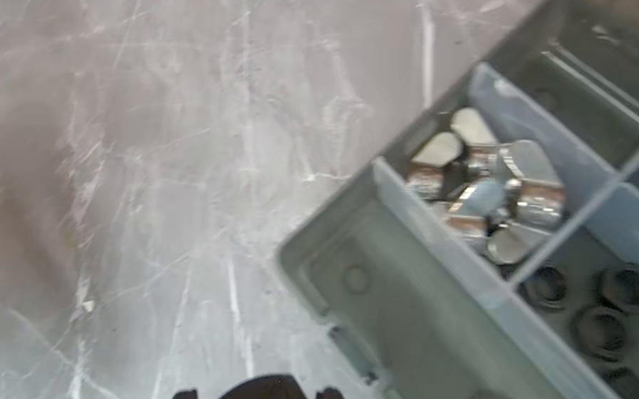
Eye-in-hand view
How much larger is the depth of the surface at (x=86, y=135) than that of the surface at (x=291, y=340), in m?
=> 0.051 metres.
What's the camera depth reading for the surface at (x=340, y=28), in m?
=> 0.312 metres.
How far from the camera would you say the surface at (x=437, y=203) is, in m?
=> 0.258 metres.
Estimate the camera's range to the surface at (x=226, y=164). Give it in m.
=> 0.296 metres.
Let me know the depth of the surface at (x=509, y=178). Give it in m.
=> 0.243 metres.
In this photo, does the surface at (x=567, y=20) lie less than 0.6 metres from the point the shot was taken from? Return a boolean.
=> True
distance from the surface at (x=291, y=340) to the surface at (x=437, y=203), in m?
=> 0.102 metres.
